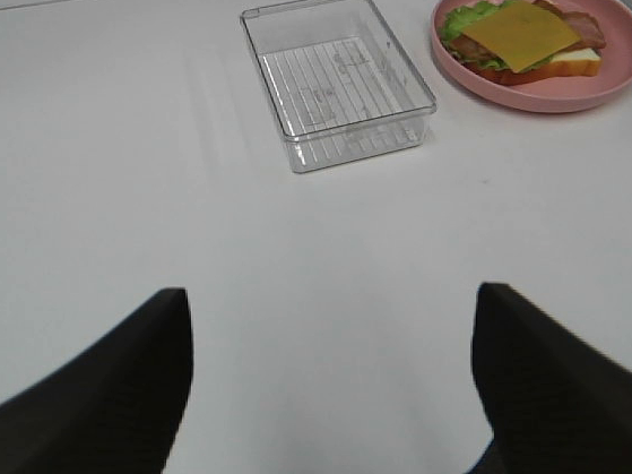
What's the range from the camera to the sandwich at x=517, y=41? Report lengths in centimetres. 54.3 centimetres
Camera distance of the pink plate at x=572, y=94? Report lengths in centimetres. 53.6 centimetres
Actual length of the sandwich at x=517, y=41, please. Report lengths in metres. 0.160 metres
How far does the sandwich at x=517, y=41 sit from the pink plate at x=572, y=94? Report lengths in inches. 2.9 inches
